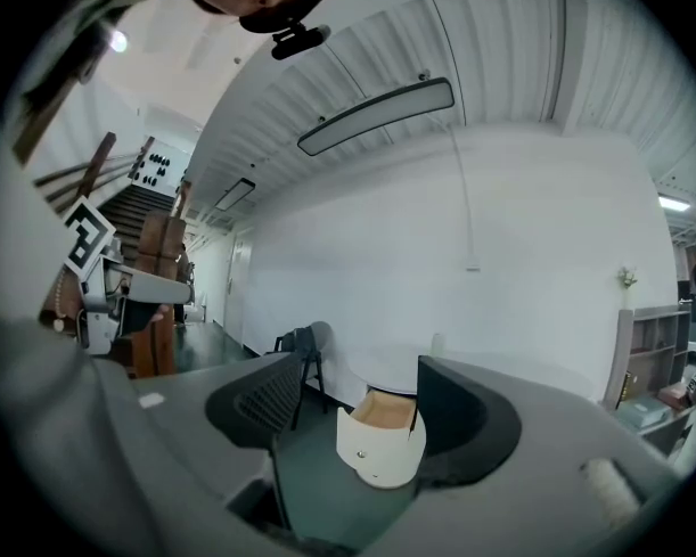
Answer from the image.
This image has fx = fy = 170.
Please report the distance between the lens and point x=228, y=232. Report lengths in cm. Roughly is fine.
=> 367cm
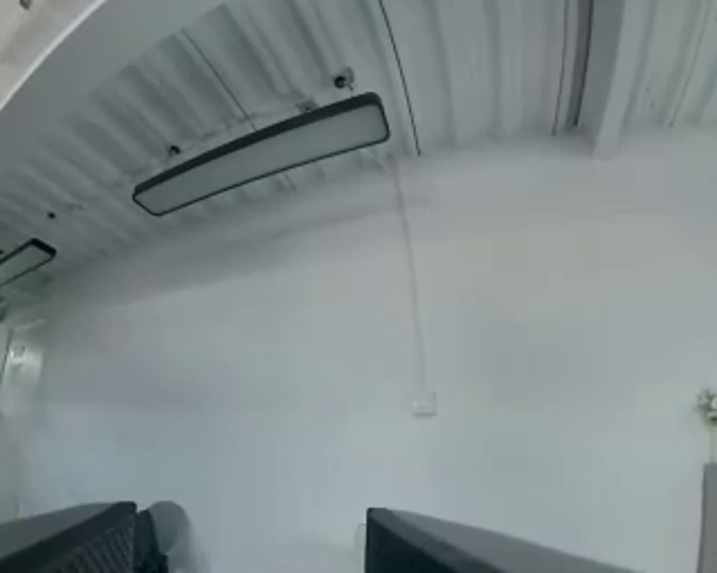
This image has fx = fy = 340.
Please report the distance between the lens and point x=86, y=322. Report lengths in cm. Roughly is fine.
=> 200cm
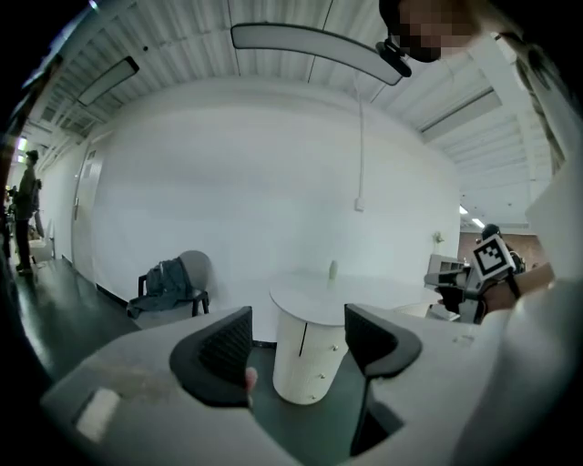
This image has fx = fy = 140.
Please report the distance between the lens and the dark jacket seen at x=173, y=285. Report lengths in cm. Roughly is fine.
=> 74cm
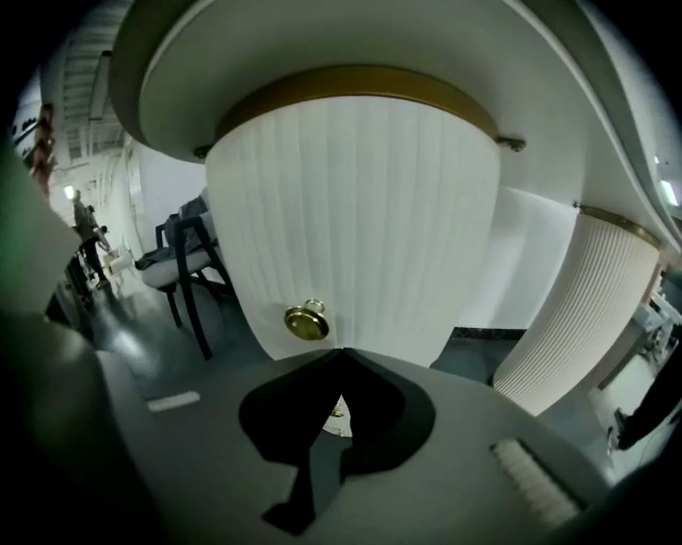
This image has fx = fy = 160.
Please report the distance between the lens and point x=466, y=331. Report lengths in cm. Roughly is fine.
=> 65cm
